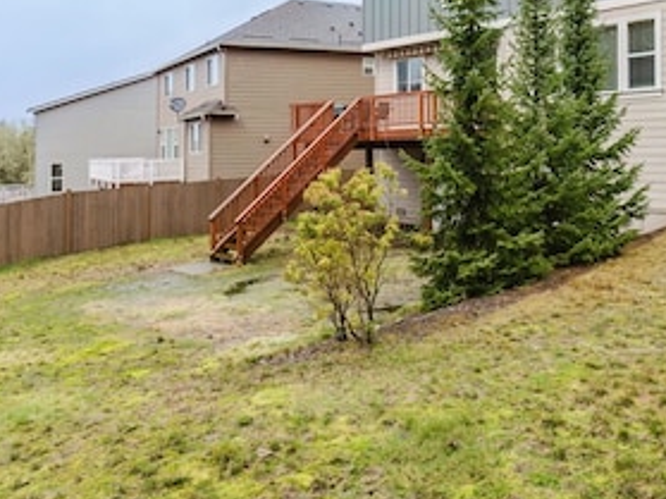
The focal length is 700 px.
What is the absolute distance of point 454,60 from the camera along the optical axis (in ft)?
29.0

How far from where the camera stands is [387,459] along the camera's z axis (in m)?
4.67

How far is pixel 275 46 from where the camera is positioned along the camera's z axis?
80.9 feet

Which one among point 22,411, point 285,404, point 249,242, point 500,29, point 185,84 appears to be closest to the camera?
point 285,404

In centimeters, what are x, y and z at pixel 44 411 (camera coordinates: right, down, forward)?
(-270, 149, 683)

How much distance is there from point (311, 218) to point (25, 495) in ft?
12.1

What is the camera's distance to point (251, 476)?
186 inches

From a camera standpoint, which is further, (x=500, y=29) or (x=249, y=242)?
(x=249, y=242)

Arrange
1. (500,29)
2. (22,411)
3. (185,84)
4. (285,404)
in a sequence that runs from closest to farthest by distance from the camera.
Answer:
(285,404) < (22,411) < (500,29) < (185,84)

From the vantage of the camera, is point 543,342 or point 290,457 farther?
point 543,342

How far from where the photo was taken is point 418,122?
594 inches

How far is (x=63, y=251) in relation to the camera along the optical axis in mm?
18354

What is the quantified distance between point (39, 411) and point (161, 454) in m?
2.16

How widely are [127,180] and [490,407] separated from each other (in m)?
26.2

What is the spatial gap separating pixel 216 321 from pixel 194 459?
4.69 m

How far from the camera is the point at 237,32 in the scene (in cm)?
2502

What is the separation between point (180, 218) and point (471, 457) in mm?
16524

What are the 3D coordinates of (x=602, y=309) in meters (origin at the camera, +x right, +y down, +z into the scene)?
(2.94, 0.63, 7.51)

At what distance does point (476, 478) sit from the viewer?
14.1 feet

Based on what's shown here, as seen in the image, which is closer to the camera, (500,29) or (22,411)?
(22,411)

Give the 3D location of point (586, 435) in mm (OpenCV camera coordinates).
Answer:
(1668, 1209, 4624)

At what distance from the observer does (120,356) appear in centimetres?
837

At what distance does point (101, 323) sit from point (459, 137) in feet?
18.9
